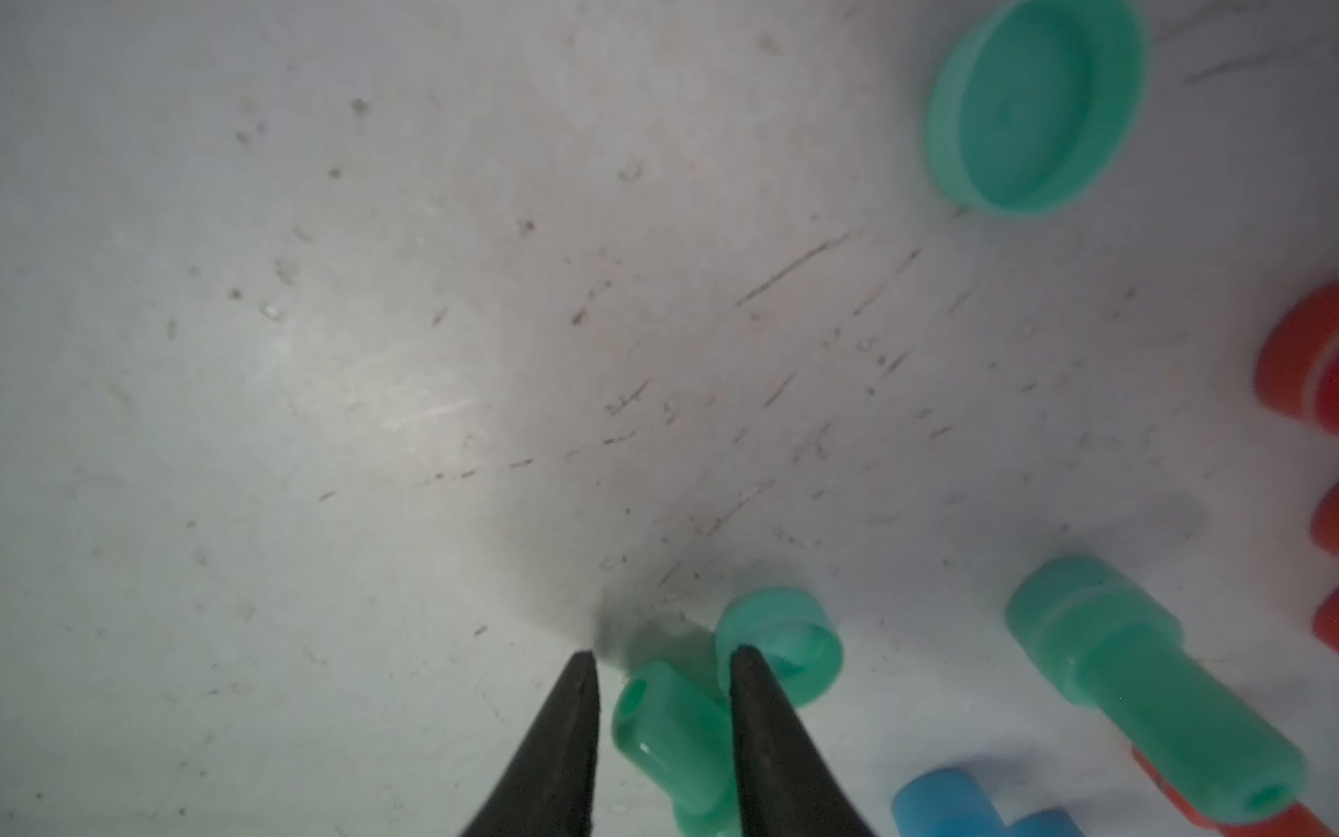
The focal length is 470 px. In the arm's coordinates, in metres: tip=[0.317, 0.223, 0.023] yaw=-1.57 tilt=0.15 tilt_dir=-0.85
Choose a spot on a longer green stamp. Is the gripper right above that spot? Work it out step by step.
Longer green stamp: at (1151, 697)
Spot straight below the gripper: (664, 675)
Error right in the picture: about 0.088 m
Error up in the picture: about 0.005 m (measured in the arm's xy plane; from this camera angle, the point appears below the landing spot)
Picture right, in the arm's axes = (cos(yaw), sin(yaw)) = (cos(-1.57), sin(-1.57)) = (0.001, -1.000)
Picture up, in the arm's axes = (-sin(yaw), cos(yaw)) = (1.000, 0.001)
Move = error right * picture right + error up * picture up = 0.088 * (0.001, -1.000) + 0.005 * (1.000, 0.001) = (0.005, -0.088) m
New position = tip + move = (0.317, 0.223) + (0.005, -0.088) = (0.322, 0.135) m
Length of the move = sqrt(0.005^2 + (-0.088)^2) = 0.088 m
Lined up (within 0.02 m)? 0.088 >= 0.02, so no
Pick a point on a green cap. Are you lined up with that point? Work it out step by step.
Green cap: at (782, 645)
Spot straight below the gripper: (664, 675)
Error right in the picture: about 0.026 m
Error up in the picture: about 0.001 m
Picture right, in the arm's axes = (cos(yaw), sin(yaw)) = (cos(-1.57), sin(-1.57)) = (0.001, -1.000)
Picture up, in the arm's axes = (-sin(yaw), cos(yaw)) = (1.000, 0.001)
Move = error right * picture right + error up * picture up = 0.026 * (0.001, -1.000) + 0.001 * (1.000, 0.001) = (0.001, -0.026) m
New position = tip + move = (0.317, 0.223) + (0.001, -0.026) = (0.318, 0.197) m
Length of the move = sqrt(0.001^2 + (-0.026)^2) = 0.026 m
Lined up (within 0.02 m)? 0.026 >= 0.02, so no
